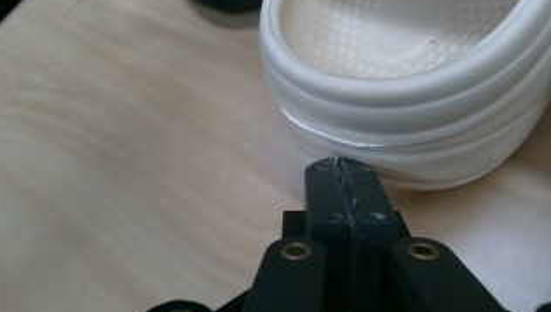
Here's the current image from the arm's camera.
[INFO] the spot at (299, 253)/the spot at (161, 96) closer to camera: The spot at (299, 253)
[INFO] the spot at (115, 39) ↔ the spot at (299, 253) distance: 22.5 cm
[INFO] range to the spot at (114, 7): 26.9 cm
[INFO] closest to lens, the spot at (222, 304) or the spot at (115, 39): The spot at (222, 304)
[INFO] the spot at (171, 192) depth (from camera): 17.4 cm
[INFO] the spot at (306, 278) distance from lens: 6.5 cm
